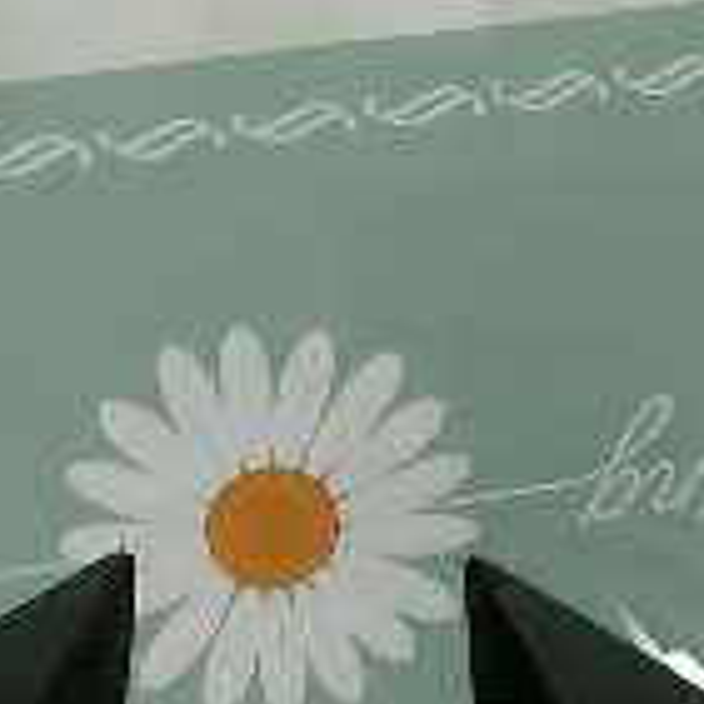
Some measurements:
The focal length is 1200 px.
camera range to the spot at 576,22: 33.3cm
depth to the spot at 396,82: 32.6cm
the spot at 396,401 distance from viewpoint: 34.8cm
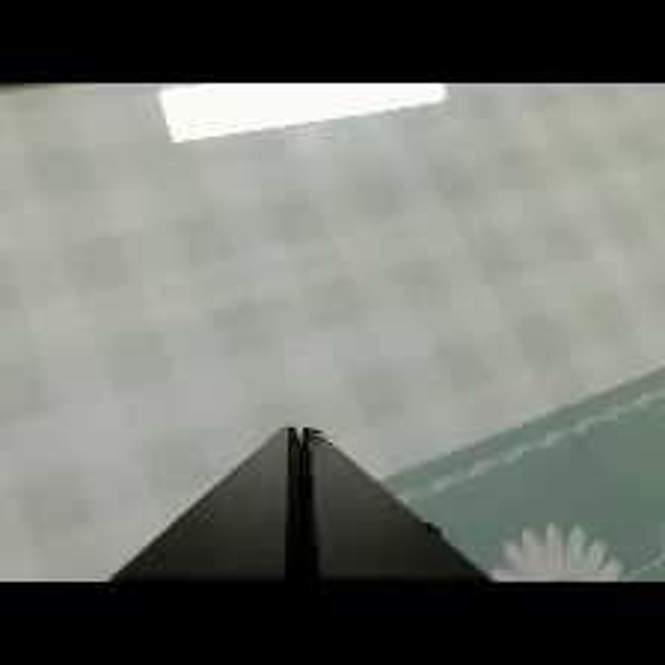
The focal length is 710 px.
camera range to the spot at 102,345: 46.8cm
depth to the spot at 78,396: 45.3cm
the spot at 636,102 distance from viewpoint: 69.3cm
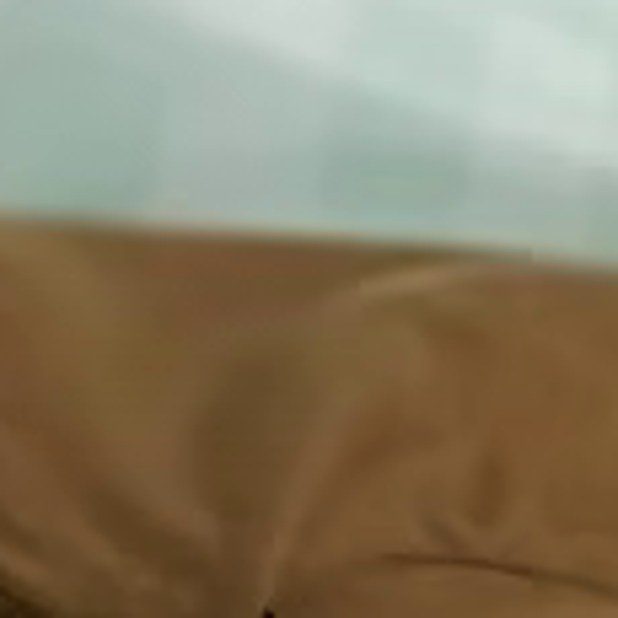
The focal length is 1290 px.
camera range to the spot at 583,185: 34.0cm
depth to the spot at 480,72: 32.2cm
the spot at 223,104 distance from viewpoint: 29.4cm
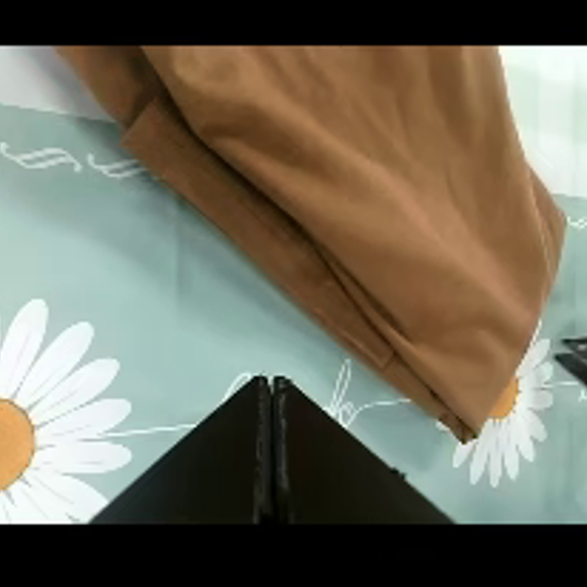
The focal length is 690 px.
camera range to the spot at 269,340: 34.7cm
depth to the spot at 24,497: 27.4cm
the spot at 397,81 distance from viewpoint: 38.4cm
